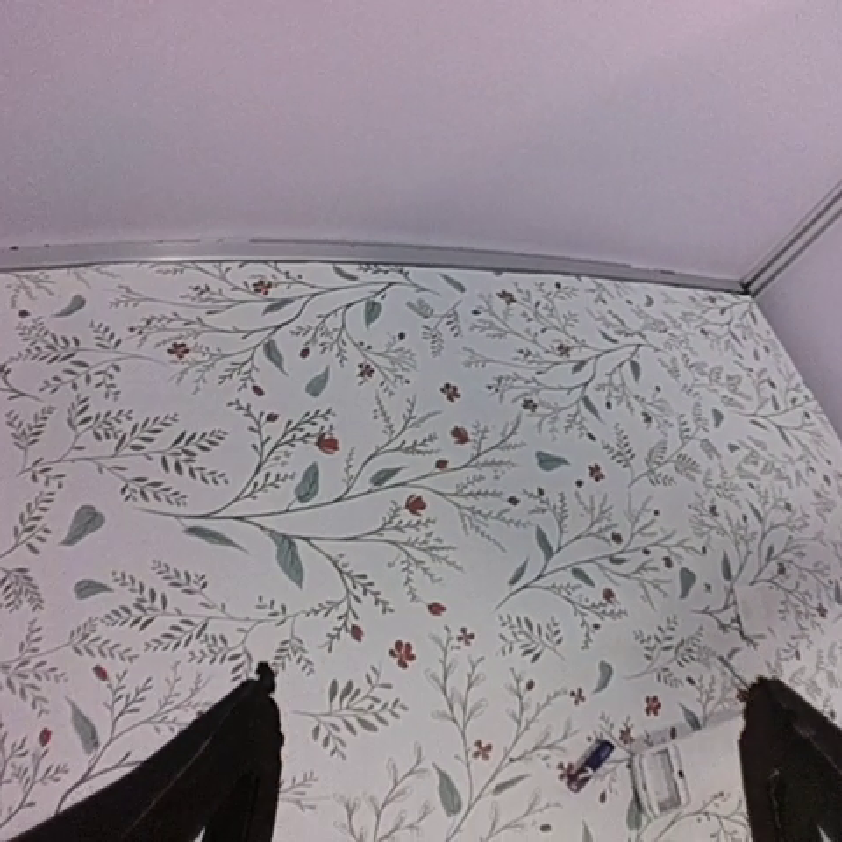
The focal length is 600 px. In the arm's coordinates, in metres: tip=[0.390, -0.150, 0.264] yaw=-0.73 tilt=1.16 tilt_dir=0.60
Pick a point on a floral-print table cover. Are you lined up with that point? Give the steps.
Floral-print table cover: at (516, 518)
Spot straight below the gripper: (283, 761)
Error right in the image ≈ 0.144 m
Error up in the image ≈ 0.192 m
Image right, in the arm's axes = (cos(yaw), sin(yaw)) = (cos(-0.73), sin(-0.73)) = (0.745, -0.667)
Image up, in the arm's axes = (-sin(yaw), cos(yaw)) = (0.667, 0.745)
Move = error right × image right + error up × image up = 0.144 × (0.745, -0.667) + 0.192 × (0.667, 0.745) = (0.235, 0.047) m
Target = tip + move = (0.390, -0.150) + (0.235, 0.047) = (0.625, -0.103) m
Distance to move = √(0.235² + 0.047²) = 0.240 m
Lined up (within 0.02 m)? 0.240 ≥ 0.02, so no
